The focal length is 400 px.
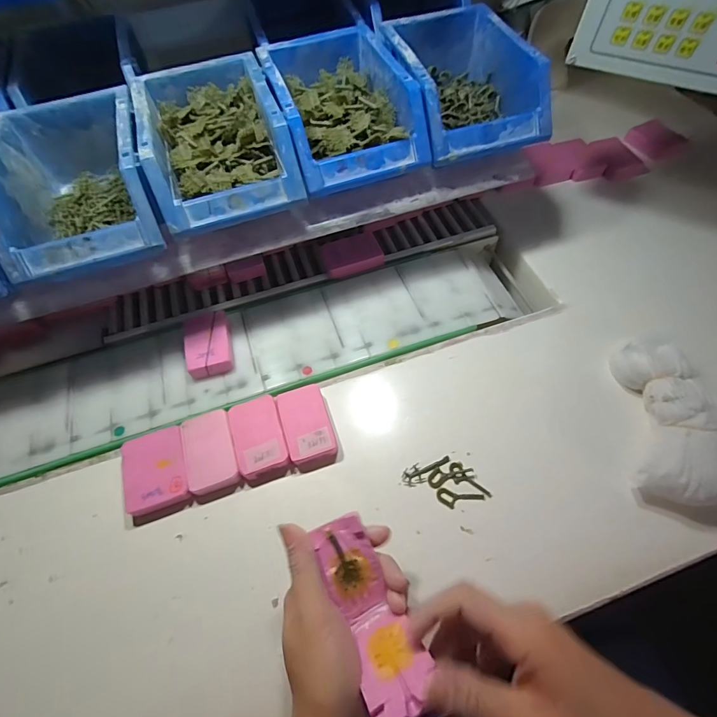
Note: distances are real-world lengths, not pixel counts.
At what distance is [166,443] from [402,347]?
0.249 metres

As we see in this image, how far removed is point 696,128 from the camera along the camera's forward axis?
1.919ft

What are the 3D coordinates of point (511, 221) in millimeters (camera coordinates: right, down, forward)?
(202, -182, 529)

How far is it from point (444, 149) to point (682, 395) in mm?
310

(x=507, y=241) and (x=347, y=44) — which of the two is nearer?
(x=347, y=44)

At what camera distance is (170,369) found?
1.394 feet

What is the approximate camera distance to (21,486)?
37.8cm

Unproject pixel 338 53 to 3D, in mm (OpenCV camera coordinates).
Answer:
(-22, -332, 431)

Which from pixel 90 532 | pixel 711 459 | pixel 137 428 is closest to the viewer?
pixel 711 459

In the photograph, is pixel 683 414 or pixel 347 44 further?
pixel 347 44

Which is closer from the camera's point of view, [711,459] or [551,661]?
[551,661]

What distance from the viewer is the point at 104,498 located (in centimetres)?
37.3

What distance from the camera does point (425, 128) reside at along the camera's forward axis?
0.369 m

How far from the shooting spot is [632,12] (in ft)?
1.131

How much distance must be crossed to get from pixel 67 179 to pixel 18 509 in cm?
33.8

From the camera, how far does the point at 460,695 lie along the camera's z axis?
0.708 feet

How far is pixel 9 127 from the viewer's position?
363mm

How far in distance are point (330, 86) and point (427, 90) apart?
0.392ft

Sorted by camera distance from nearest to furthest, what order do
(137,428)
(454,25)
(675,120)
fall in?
(137,428) < (454,25) < (675,120)

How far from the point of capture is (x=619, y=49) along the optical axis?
14.39 inches

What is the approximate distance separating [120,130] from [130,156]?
0.041 meters

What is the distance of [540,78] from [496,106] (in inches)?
2.57

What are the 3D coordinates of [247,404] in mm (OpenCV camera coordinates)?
(-109, 44, 393)
